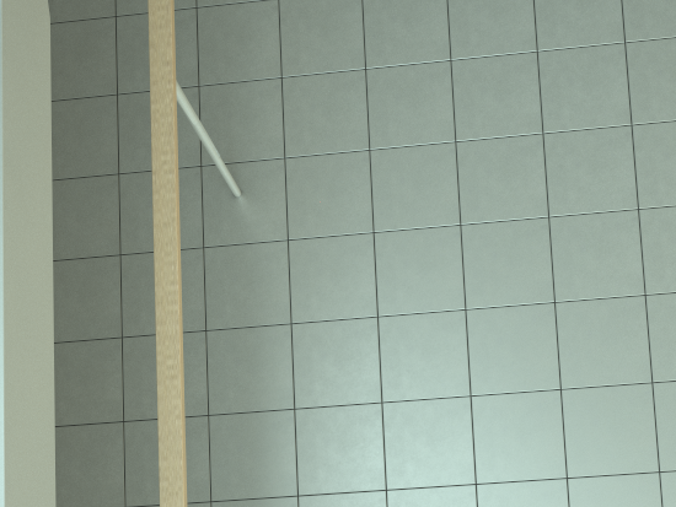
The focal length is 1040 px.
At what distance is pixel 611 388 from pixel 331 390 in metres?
1.01

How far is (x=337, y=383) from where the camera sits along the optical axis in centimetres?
384

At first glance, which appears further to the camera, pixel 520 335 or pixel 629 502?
pixel 520 335

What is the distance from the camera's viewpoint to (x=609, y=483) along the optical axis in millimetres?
3547

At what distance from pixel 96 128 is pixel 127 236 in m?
0.46

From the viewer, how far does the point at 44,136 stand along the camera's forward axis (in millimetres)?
2681

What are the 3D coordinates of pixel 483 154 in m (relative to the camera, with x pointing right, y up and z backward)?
(0.54, 0.35, -4.07)

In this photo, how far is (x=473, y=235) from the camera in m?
3.96

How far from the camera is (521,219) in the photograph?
13.0 ft

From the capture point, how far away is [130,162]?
430cm

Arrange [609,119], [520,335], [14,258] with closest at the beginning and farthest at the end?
[14,258] < [520,335] < [609,119]

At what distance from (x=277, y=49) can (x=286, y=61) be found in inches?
2.5

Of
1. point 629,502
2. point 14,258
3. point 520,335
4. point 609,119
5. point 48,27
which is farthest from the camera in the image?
point 609,119

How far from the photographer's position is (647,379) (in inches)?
144

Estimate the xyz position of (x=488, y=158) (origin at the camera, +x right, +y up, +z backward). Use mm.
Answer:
(560, 336, -4061)

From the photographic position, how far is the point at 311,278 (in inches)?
158

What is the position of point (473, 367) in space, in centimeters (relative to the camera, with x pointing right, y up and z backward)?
(49, -40, -378)

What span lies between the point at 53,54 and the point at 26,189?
6.94 feet

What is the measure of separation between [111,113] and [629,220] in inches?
79.7

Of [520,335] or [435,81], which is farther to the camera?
[435,81]

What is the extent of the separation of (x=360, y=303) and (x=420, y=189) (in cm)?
48

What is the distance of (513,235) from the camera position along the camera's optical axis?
394cm

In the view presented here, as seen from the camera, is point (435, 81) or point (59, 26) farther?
point (59, 26)
